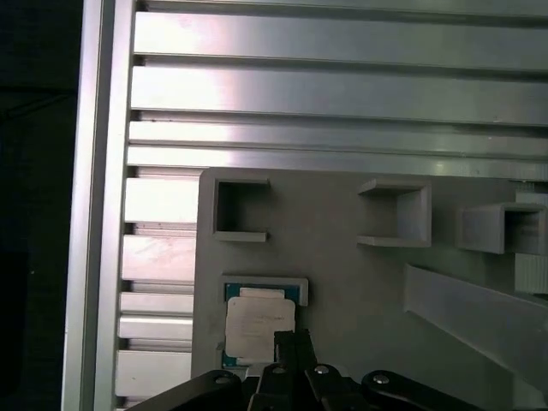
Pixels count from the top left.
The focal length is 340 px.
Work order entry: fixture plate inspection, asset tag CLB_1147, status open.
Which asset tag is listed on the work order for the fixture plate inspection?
CLB_1147
distance camera the spot at pixel (354, 215)
Round it.
That's 9 inches.
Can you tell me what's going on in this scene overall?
A dark gripper reaches in from the bottom edge over a square chip-like part sitting in a grey fixture. The fixture has several raised brackets and rests on a ridged, shiny metal surface. The area along the left edge is very dark.
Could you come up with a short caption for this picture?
Gripper above a chip on a grey fixture
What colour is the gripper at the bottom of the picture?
Black
